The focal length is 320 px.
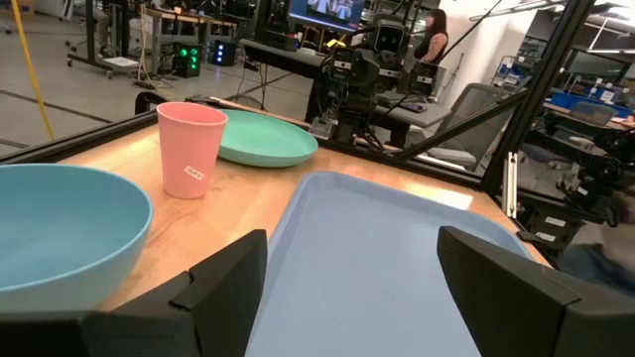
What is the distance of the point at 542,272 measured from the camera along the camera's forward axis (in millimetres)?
71

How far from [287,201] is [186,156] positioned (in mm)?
161

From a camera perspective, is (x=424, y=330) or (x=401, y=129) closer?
(x=424, y=330)

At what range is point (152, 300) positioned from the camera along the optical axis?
0.201 ft

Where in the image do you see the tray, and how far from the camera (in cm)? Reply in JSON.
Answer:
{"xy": [397, 259], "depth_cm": 41.8}

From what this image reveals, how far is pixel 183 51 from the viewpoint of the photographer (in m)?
4.230

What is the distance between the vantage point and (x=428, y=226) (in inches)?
20.56

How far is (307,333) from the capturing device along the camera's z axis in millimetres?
278

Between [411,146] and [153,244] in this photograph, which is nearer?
[153,244]

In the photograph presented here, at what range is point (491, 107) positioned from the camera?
69.1cm

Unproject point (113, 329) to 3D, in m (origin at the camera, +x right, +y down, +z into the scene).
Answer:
(-0.026, 0.019, 0.040)

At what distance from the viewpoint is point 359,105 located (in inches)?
27.91

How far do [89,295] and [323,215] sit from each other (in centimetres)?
30.9

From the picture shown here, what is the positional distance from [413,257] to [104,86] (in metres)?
4.002

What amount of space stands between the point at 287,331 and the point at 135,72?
15.097ft

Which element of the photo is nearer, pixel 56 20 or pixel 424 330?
pixel 424 330

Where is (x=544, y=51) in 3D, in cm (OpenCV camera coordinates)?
(44.9, -26.2, 63.8)

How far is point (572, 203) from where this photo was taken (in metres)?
0.769
